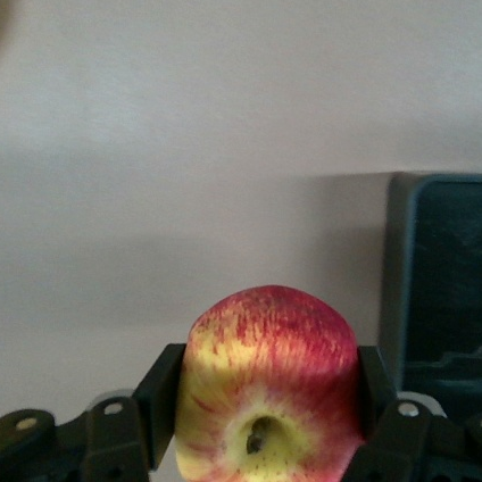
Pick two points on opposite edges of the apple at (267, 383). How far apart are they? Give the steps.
True span ≈ 5.5 cm
Edge pixels: (181, 383), (358, 383)
Span in the image = 358 - 181 = 177 px
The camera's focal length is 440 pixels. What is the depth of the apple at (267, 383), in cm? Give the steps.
Depth = focal length * true span / span in the image = 440 * 5.5 / 177 = 13.7 cm
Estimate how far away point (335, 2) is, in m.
0.307
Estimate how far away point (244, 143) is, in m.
0.328
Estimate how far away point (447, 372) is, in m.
0.360
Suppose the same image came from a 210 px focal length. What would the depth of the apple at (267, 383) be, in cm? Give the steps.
Depth = focal length * true span / span in the image = 210 * 5.5 / 177 = 6.5 cm
